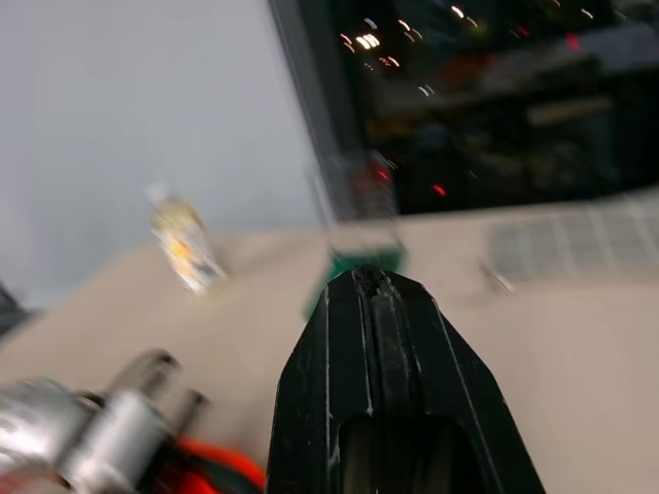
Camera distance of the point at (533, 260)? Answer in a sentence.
The point at (533, 260) has a depth from the camera of 46.2 cm.
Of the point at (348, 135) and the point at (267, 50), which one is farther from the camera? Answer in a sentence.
Of the pair the point at (267, 50) and the point at (348, 135), the one farther out is the point at (348, 135).
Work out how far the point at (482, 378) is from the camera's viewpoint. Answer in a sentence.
Measured from the camera, the point at (482, 378) is 6.5 cm away.
